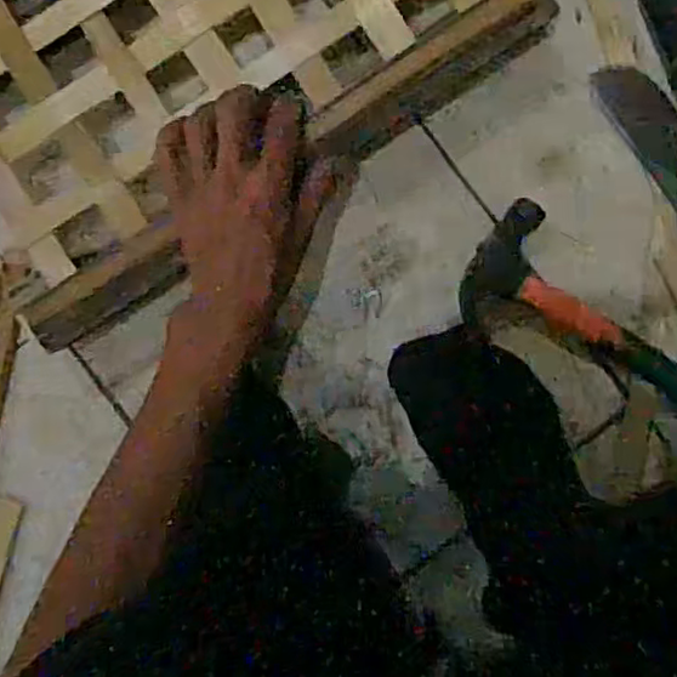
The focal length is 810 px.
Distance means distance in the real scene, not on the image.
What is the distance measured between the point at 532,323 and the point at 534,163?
115mm

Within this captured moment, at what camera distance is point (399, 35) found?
505 mm

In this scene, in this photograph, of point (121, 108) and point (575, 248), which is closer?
point (121, 108)

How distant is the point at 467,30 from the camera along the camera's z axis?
50.7 centimetres

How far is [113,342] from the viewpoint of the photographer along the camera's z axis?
590 millimetres

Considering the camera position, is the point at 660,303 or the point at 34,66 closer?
the point at 34,66

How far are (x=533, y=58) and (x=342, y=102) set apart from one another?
0.15 meters

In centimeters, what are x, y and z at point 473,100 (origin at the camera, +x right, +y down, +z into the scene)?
(9.6, -17.1, 56.3)

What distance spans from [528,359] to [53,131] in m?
0.36

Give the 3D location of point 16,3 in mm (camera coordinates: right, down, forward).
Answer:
(-209, -217, 500)

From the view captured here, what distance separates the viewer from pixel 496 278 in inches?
22.43

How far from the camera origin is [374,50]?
1.658 ft

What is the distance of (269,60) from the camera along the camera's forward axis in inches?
20.25

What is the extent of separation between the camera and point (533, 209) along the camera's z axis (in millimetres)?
555

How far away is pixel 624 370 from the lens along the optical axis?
56.9 cm

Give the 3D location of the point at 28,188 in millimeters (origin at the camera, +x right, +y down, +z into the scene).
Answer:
(-207, -101, 529)

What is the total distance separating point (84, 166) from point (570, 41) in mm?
346

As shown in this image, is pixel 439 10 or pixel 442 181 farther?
pixel 442 181

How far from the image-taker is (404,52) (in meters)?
0.51

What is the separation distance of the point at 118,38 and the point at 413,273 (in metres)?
0.26

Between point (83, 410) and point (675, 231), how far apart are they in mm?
441
